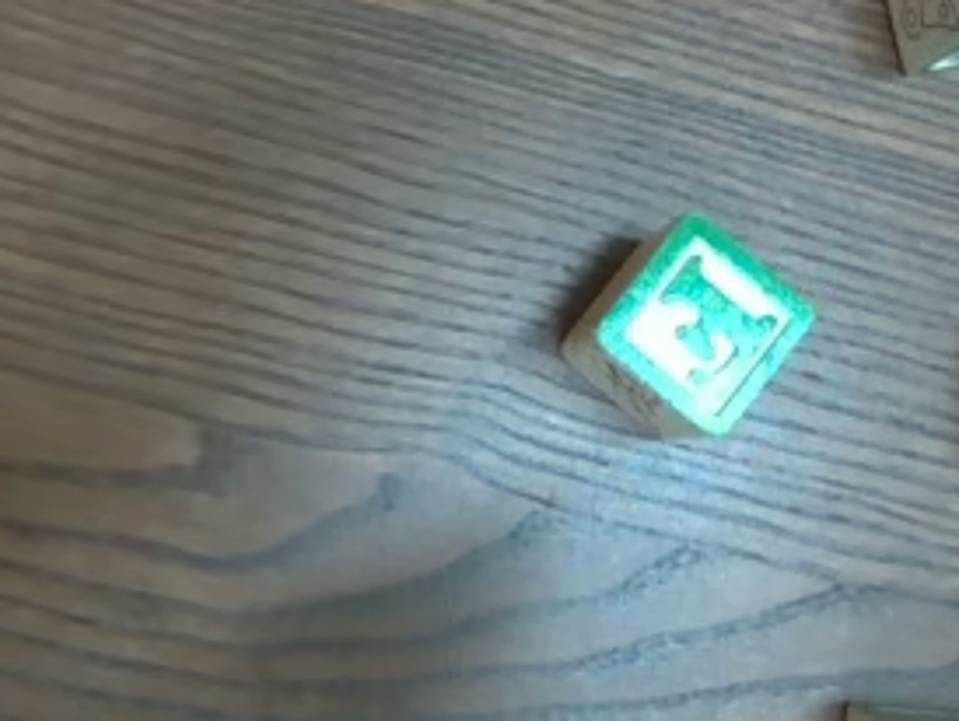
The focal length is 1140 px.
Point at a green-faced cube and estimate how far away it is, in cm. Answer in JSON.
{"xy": [691, 330], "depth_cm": 20.2}
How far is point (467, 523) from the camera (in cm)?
22.7
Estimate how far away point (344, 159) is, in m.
0.23
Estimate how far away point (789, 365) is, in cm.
23.5
